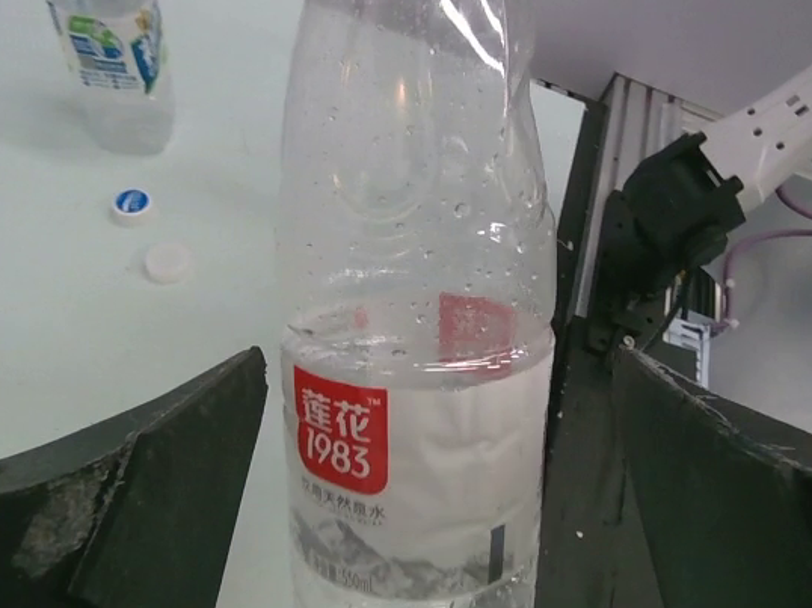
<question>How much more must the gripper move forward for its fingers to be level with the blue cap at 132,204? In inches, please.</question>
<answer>11.0</answer>
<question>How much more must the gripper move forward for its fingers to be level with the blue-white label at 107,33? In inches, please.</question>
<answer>13.1</answer>
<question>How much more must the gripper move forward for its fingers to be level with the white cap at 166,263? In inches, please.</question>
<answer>9.3</answer>
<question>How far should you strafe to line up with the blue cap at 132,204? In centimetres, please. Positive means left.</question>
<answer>25.1</answer>
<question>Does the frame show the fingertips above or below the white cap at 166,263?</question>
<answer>below</answer>
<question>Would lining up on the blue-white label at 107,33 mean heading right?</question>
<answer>no</answer>
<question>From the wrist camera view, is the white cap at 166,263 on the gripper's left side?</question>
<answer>yes</answer>
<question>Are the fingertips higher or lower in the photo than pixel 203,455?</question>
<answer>higher</answer>
